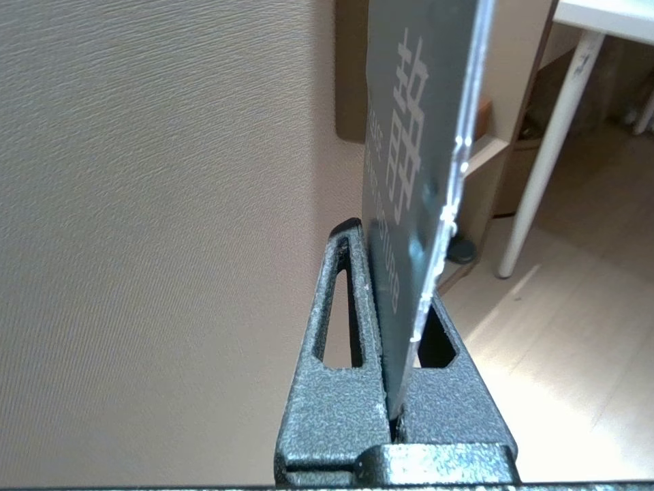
Q: how far away is the spot at <191, 265> from the camera in this shot
[A] 36 cm
[B] 67 cm
[C] 124 cm
[D] 19 cm
A: [D] 19 cm
Q: Where along the depth axis is the spot at <627, 24>, counting from the camera?
[A] 178 cm
[B] 45 cm
[C] 112 cm
[D] 71 cm
A: [D] 71 cm
Q: Relative to the camera, is the spot at <139, 97> nearer than the spot at <238, 269>?
[A] No
[B] Yes
A: [B] Yes
Q: camera to the spot at <214, 86> distance pls
[A] 32 cm
[B] 7 cm
[C] 4 cm
[D] 15 cm
A: [D] 15 cm
Q: What's the camera's distance to the spot at <176, 262>?
[A] 9 cm
[B] 19 cm
[C] 39 cm
[D] 4 cm
A: [B] 19 cm
Q: Work out how far the spot at <90, 381> is from the camera's viewpoint.
[A] 72 cm
[B] 19 cm
[C] 140 cm
[D] 37 cm
A: [B] 19 cm
